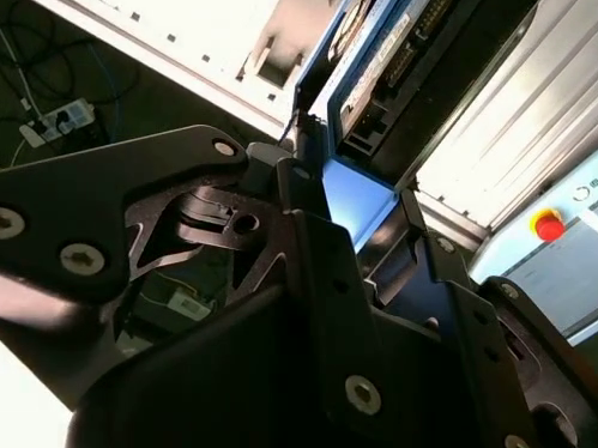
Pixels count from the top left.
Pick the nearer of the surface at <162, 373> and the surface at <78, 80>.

The surface at <162, 373>, by the look of it.

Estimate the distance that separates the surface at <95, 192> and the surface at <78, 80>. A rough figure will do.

Looks like 56 inches.

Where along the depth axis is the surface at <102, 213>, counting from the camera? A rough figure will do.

That's 3 inches.

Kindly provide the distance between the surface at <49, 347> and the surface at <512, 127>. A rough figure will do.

They're about 21 inches apart.

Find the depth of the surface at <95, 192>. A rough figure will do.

Its depth is about 3 inches.

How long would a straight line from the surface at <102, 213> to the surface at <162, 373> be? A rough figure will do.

Estimated: 1 inch.

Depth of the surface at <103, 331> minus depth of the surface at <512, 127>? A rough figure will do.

-18 inches.

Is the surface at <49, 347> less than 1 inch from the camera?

No

